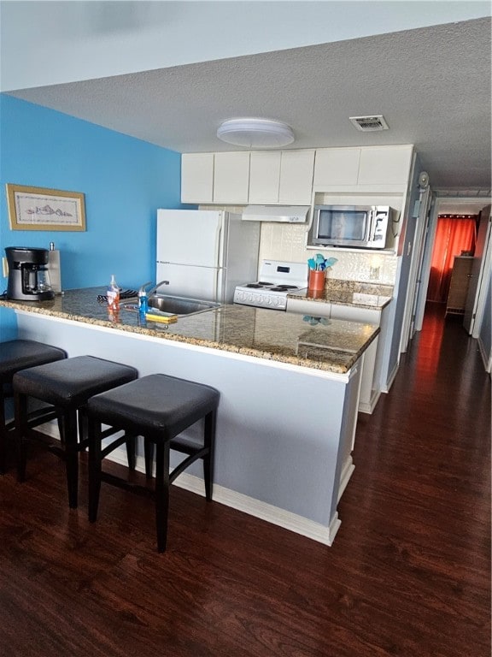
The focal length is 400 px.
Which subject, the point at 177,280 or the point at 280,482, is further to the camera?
the point at 177,280

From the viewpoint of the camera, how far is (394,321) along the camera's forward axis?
11.9 feet

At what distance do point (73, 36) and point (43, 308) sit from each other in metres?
1.47

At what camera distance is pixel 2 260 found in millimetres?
2592

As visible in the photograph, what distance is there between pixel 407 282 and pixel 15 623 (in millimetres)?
4299

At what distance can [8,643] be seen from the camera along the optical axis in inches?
53.3

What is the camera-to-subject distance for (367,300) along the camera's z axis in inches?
134

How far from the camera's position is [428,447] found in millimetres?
2842

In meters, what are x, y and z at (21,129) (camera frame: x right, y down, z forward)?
(-1.45, -1.28, 2.58)

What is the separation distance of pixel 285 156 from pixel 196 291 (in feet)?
4.89

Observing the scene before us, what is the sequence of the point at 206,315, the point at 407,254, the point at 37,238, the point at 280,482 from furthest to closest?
the point at 407,254, the point at 37,238, the point at 206,315, the point at 280,482

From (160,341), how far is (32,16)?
6.38ft

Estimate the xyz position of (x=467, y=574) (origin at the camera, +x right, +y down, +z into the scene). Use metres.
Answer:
(0.98, 1.09, 1.76)

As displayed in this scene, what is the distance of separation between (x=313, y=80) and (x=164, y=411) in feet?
5.71

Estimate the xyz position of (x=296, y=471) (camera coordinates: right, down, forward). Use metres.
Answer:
(0.24, 0.69, 1.91)

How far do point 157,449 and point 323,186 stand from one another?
279 cm

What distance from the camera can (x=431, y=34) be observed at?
149cm

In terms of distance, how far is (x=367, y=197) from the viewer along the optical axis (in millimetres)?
3699

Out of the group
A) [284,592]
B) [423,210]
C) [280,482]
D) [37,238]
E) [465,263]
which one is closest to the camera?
[284,592]

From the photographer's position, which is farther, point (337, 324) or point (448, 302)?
point (448, 302)

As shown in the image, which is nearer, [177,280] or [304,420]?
[304,420]

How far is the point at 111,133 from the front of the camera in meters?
3.24

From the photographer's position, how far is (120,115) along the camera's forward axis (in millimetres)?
2811
